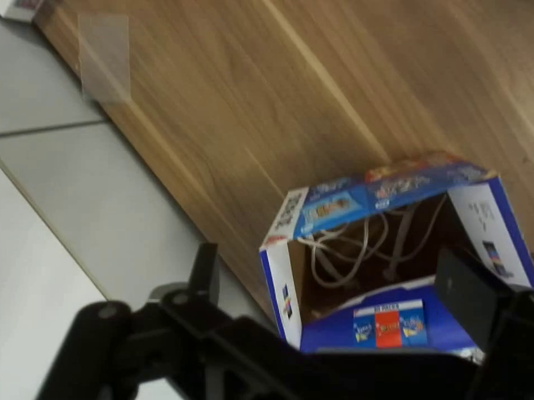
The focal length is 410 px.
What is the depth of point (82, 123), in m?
0.671
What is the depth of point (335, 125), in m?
0.613
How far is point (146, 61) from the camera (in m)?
0.667
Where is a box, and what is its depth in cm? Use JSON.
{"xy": [330, 318], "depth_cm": 51.6}
